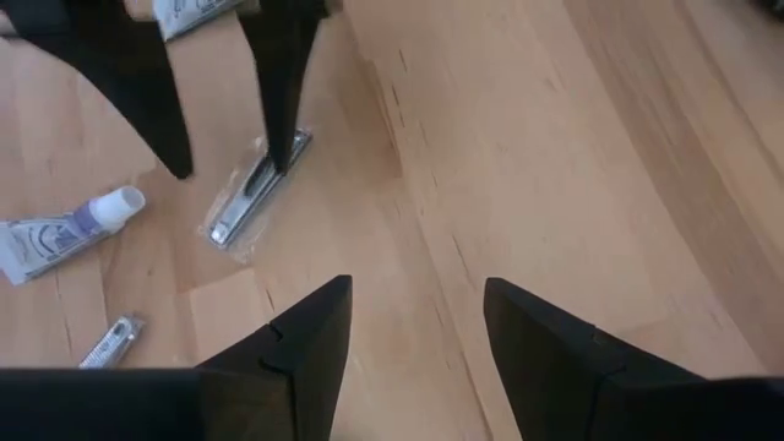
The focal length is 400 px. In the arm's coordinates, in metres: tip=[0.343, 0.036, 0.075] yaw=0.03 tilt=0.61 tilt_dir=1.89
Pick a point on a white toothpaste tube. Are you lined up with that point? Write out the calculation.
White toothpaste tube: pixel (42, 240)
Where the gripper would land if it went straight down: (446, 300)
Error right in the picture ≈ -0.219 m
Error up in the picture ≈ 0.033 m
Picture right, in the arm's axes = (cos(yaw), sin(yaw)) = (cos(0.03), sin(0.03)) = (1.000, 0.030)
Picture up, in the arm's axes = (-sin(yaw), cos(yaw)) = (-0.030, 1.000)
Move = error right × picture right + error up × picture up = -0.219 × (1.000, 0.030) + 0.033 × (-0.030, 1.000) = (-0.220, 0.026) m
Target = tip + move = (0.343, 0.036) + (-0.220, 0.026) = (0.123, 0.062) m
Distance to move = √((-0.220)² + 0.026²) = 0.222 m
Lined up (within 0.02 m)? 0.222 ≥ 0.02, so no
